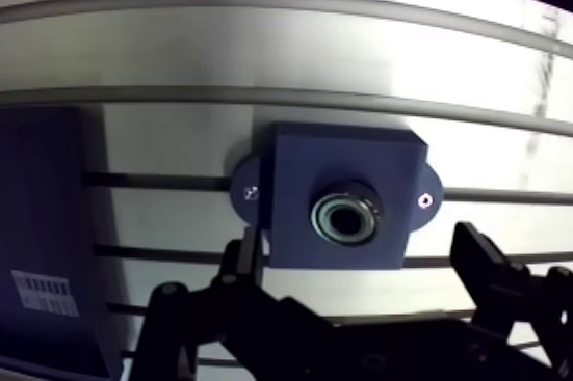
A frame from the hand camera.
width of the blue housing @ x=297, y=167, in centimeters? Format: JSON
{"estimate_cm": 7.7}

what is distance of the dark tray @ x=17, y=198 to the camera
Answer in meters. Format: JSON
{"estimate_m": 0.208}

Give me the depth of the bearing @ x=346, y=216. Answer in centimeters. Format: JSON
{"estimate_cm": 19.6}

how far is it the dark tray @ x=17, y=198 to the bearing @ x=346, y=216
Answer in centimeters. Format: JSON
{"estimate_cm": 19.9}

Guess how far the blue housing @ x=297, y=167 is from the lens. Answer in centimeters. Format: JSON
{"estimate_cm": 18.9}

